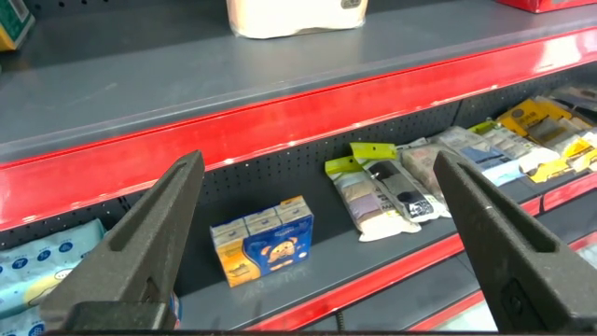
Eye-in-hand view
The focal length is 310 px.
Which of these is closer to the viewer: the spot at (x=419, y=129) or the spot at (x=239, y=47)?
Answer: the spot at (x=239, y=47)
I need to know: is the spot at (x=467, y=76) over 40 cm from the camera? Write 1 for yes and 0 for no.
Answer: 0
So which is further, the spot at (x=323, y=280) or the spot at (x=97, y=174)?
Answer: the spot at (x=323, y=280)
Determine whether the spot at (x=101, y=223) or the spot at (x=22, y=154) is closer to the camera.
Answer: the spot at (x=22, y=154)
